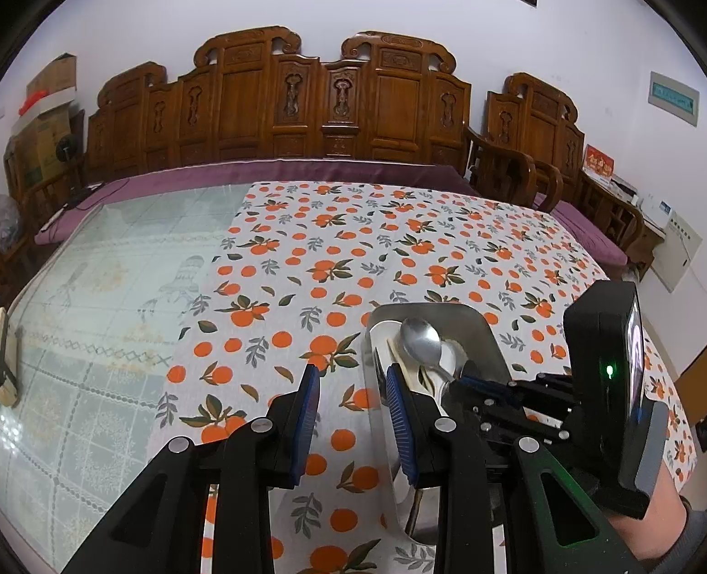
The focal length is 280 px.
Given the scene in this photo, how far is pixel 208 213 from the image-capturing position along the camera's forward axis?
0.492m

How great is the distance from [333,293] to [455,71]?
4.367 feet

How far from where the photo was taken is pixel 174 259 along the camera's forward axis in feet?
1.253

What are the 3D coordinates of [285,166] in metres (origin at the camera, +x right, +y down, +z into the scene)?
(-0.265, -0.477, 1.014)

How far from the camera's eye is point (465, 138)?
1.125 meters

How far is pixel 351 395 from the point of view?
0.805 feet

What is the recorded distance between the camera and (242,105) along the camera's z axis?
3.315 feet

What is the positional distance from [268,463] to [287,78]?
1.367 m

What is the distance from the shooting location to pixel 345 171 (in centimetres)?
100.9

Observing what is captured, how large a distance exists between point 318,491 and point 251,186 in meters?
0.604

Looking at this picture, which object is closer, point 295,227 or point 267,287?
point 267,287

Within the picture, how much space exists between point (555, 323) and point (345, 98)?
1.180 metres

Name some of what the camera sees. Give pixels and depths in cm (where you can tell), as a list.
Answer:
- held spoon (421, 341): 23.6 cm
- tray (382, 313): 26.6 cm
- wooden block (2, 352)
- tablecloth (336, 247): 42.1 cm

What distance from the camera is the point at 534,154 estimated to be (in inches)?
45.26

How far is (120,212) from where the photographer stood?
513 mm

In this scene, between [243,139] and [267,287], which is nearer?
[267,287]

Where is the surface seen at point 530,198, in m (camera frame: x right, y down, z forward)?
(0.549, -0.283, 0.715)

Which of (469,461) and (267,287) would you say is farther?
(267,287)
